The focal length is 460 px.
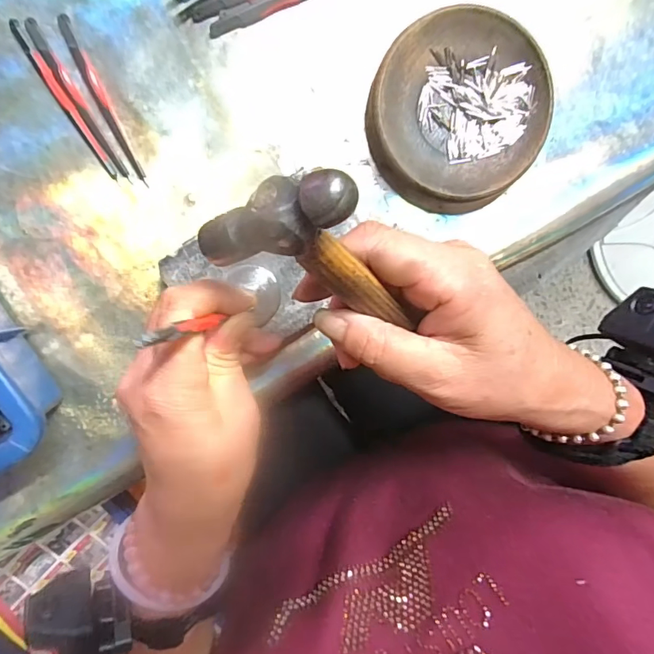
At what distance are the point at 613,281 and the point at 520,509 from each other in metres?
0.80

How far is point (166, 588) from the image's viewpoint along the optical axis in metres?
0.23

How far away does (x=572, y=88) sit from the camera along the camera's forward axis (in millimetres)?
320

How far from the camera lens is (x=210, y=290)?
19.5 centimetres

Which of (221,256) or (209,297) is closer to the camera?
(221,256)

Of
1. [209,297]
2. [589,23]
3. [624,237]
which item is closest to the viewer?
[209,297]

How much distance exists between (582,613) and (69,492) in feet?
1.01

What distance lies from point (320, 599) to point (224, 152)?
0.909 feet

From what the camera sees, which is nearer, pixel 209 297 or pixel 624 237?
pixel 209 297

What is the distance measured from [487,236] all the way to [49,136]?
296 mm

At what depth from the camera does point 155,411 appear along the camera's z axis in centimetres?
18.5

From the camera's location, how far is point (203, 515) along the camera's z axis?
8.40 inches

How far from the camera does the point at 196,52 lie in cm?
28.5

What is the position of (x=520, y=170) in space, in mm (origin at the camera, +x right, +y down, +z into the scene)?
(125, -101, 307)

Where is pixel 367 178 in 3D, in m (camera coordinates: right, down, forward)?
(0.025, -0.099, 0.308)

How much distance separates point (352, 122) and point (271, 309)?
5.58 inches

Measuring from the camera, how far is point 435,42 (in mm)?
294

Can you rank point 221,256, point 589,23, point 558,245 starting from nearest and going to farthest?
point 221,256, point 589,23, point 558,245

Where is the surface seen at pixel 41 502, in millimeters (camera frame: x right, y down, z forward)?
(-202, 123, 308)

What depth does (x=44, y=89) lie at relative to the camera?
278mm

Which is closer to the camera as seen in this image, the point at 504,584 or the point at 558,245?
the point at 504,584

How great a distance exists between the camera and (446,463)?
311 millimetres

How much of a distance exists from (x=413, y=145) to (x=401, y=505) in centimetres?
23.2
